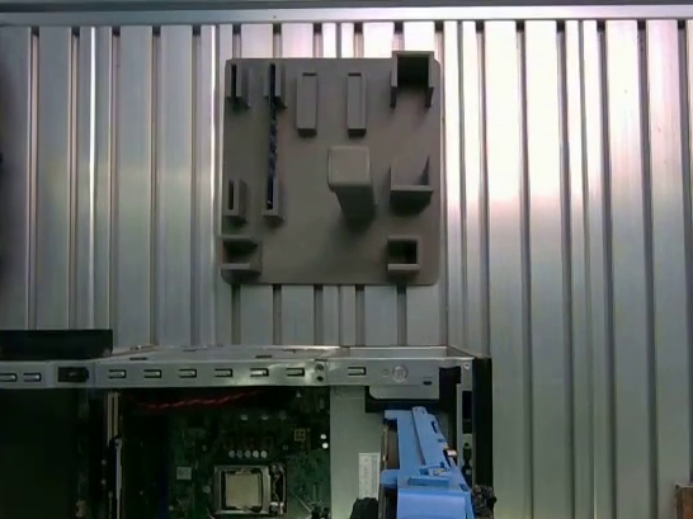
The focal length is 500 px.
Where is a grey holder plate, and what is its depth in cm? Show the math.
Position in the image: (315, 215)
Endpoints: (330, 60), (330, 283)
Apparent size = 283 - 60 = 223 px
True size ≈ 21.3 cm
Depth = focal length × true size / apparent size = 500 × 21.3 / 223 = 47.8 cm
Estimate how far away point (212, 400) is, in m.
0.314
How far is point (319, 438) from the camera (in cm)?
45.8
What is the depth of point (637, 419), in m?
0.477
